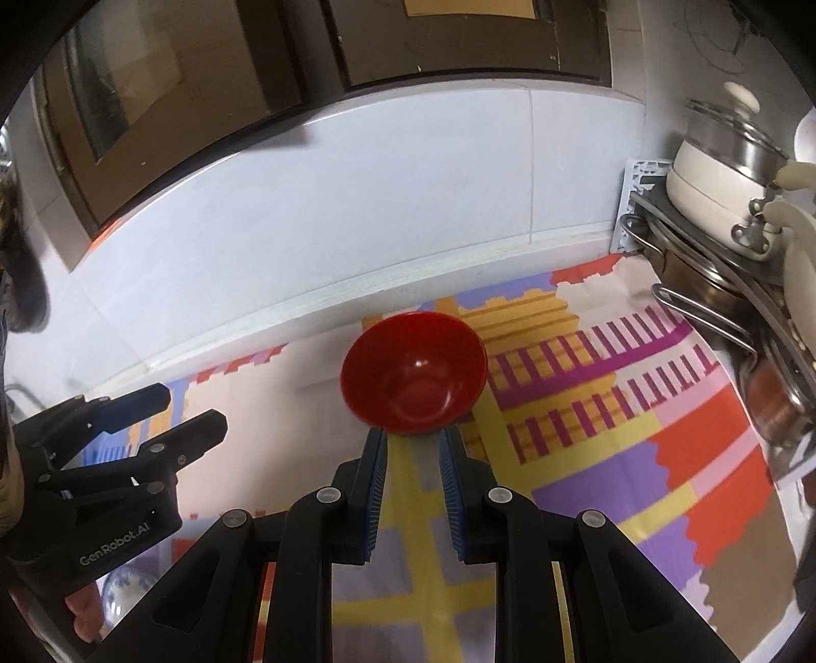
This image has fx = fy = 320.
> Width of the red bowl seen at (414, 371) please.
Approx. 12.1 cm
